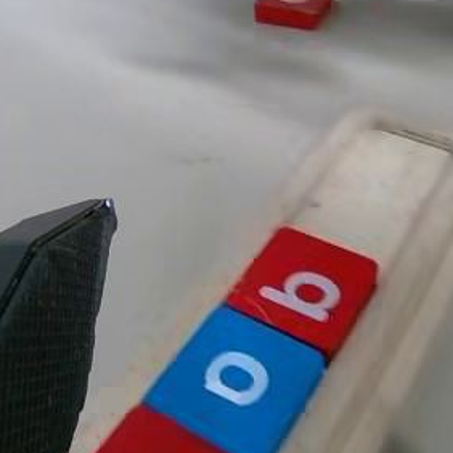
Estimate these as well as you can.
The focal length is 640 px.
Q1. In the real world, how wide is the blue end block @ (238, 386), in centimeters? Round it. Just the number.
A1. 3

